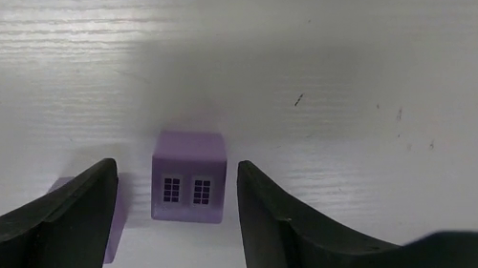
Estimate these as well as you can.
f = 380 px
Q1. If the camera had to face the purple cube seen at [120, 222] squarely, which way would it rotate, right or left? Format: JSON
A1. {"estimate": "left"}

Q2. If rows were numbered upward starting from the bottom edge, which of the purple cube seen at [120, 222] or the light-purple windowed block seen at [188, 160] would be in a lower-numbered row? Format: JSON
A2. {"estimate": "the purple cube"}

